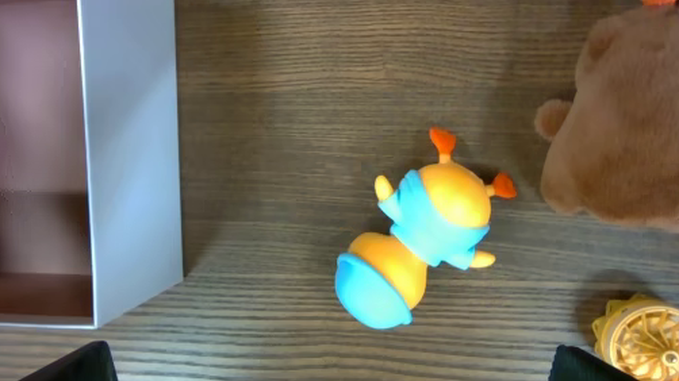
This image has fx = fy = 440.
1. If the photo were cut vertically halfway between the blue-orange toy and the brown plush bear, would the brown plush bear be on the right or left piece?
Right
2. Between the brown plush bear and the blue-orange toy, which would max() with key set to pixel x return, the blue-orange toy or the brown plush bear?
The brown plush bear
